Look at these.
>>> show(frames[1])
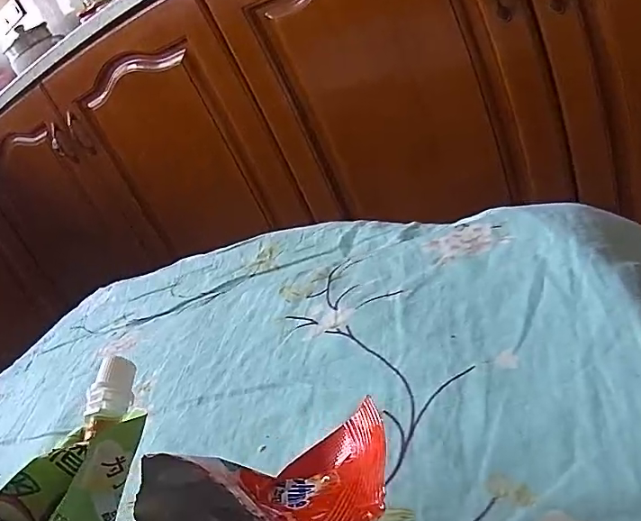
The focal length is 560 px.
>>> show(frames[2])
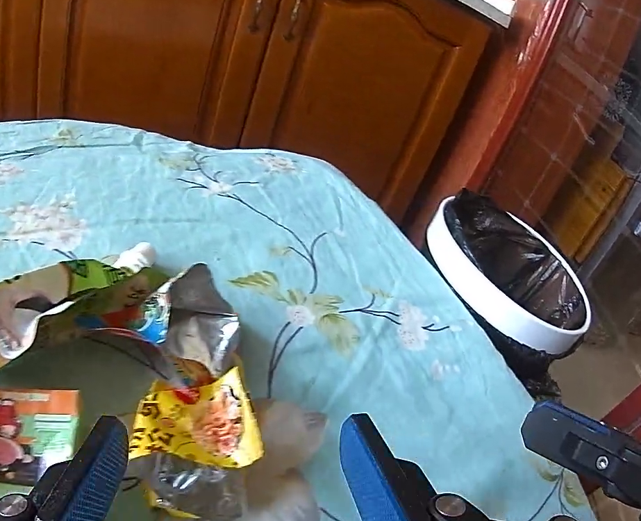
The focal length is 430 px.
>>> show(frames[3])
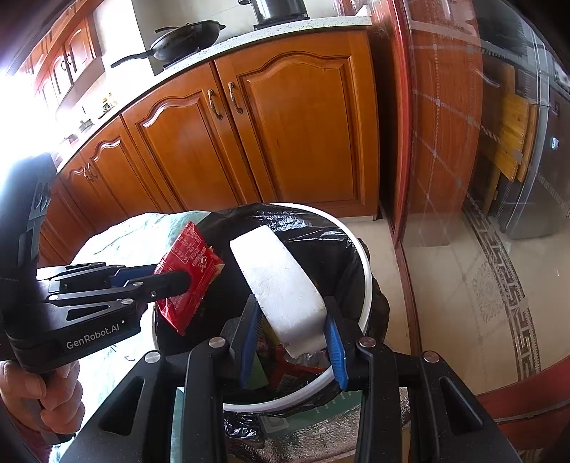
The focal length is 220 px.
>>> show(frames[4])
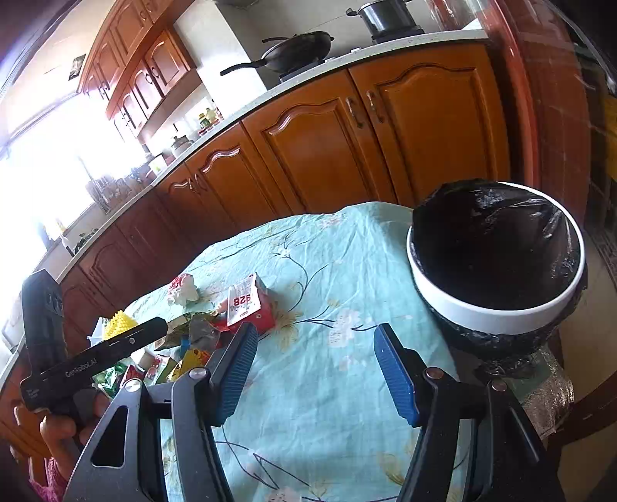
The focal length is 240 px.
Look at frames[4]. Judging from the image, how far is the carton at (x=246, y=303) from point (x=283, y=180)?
759 millimetres
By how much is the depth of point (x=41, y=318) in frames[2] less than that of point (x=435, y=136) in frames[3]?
171 millimetres
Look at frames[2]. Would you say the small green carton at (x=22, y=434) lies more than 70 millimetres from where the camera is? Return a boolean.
true
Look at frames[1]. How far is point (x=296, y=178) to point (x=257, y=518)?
869 millimetres
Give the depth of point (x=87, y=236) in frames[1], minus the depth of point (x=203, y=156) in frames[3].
561 millimetres
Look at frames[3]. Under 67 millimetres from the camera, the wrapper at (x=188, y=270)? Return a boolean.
false
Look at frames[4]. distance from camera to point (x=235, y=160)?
920 millimetres
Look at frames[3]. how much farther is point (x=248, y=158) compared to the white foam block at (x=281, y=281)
600 millimetres
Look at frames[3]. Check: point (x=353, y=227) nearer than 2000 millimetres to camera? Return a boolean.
true
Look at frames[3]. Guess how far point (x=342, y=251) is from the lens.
196 millimetres
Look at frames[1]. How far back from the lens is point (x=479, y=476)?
188 millimetres
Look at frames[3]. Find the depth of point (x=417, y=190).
496 millimetres
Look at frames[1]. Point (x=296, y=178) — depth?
954 millimetres
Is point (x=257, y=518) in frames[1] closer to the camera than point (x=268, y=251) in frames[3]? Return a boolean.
true
